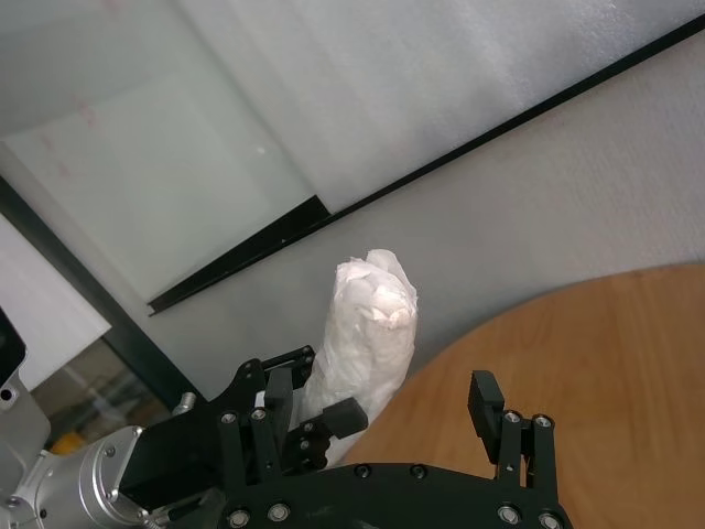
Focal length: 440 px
Pixel (251, 160) is how far from the camera? Measure in millimetres. No need to be exact. Spell it out.
Eight hundred twenty-three millimetres
Pixel (42, 168) is how far from the camera? Measure in millimetres. No need to be exact. Spell it out.
One thousand four hundred eighty-one millimetres
Pixel (23, 218) is how far from the camera? Measure in millimetres. No need to be exact. Spell it out.
One thousand eight hundred ten millimetres
Pixel (7, 254) is how far from the camera? Measure in millimetres. No need to be exact. Spell it out.
One thousand seven hundred thirty-seven millimetres
Pixel (651, 262) is how far from the camera? Measure in millimetres. No need to be exact. Spell it out.
Five hundred twenty-five millimetres
